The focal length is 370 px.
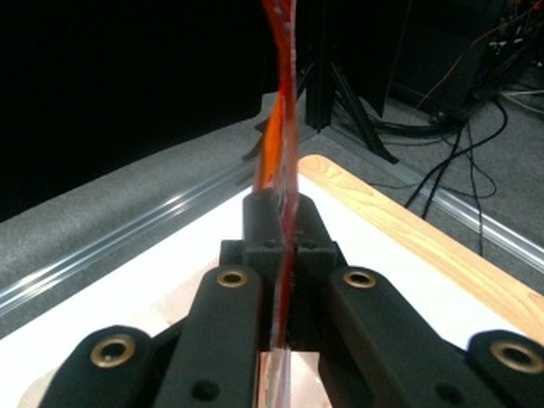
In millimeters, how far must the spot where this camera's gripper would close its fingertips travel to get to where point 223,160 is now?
1422

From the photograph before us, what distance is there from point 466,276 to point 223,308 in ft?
1.40

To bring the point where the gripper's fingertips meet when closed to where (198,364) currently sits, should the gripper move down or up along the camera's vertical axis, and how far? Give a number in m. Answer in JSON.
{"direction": "down", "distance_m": 0.016}

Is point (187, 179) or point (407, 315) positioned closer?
point (407, 315)

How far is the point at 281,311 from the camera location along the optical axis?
3.21 inches

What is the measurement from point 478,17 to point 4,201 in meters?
1.56

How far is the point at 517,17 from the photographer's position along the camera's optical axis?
1.36 meters

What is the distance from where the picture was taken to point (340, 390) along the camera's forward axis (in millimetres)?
70

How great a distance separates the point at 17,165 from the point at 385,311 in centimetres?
122.1

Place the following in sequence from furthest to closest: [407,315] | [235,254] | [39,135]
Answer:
1. [39,135]
2. [235,254]
3. [407,315]

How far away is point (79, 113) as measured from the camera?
3.371 ft

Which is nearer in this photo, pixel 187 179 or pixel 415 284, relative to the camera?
pixel 415 284

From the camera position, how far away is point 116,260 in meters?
1.23

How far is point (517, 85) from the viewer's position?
5.695 ft

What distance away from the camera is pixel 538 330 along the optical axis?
0.38 metres

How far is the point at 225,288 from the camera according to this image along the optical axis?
70 mm

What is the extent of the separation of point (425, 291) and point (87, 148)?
106.8 cm

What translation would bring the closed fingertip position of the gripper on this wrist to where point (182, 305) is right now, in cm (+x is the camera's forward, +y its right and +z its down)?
(20.0, -7.5, 8.1)

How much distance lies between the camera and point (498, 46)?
4.723ft

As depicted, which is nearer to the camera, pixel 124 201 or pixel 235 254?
pixel 235 254

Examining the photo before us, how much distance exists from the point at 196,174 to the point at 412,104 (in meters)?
0.97

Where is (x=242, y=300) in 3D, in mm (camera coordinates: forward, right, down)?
(67, -6, 17)

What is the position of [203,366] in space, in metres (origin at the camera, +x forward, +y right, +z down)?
(0.051, -0.010, 0.023)

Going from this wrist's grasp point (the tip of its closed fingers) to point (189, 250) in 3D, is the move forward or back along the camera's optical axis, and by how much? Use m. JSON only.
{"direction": "forward", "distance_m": 0.316}

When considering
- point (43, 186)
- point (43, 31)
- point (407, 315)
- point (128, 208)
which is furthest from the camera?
point (128, 208)

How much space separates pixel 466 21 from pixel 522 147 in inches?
21.57

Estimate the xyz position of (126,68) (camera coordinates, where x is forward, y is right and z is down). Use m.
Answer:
(1.036, -0.423, -0.393)
